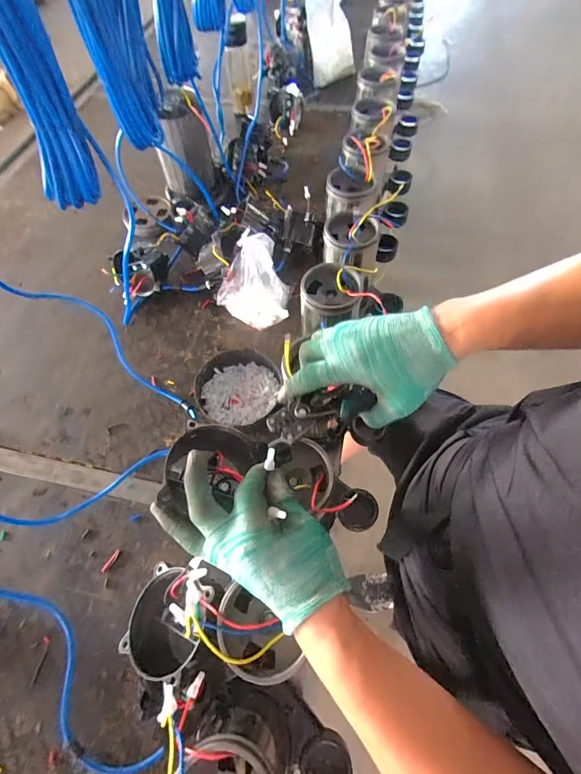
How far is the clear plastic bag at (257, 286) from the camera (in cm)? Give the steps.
Edge pixels: (253, 232), (253, 328)
True size ≈ 18.6 cm
Size in the image = 328 − 232 = 96 px
Focal length ≈ 360 px
Distance from the camera = focal length × true size ÷ size in the image = 360 × 18.6 ÷ 96 = 69.8 cm
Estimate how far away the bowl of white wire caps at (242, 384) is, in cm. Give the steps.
Edge pixels: (194, 385), (280, 385)
True size ≈ 14.9 cm
Size in the image = 280 − 194 = 86 px
Distance from the camera = focal length × true size ÷ size in the image = 360 × 14.9 ÷ 86 = 62.4 cm
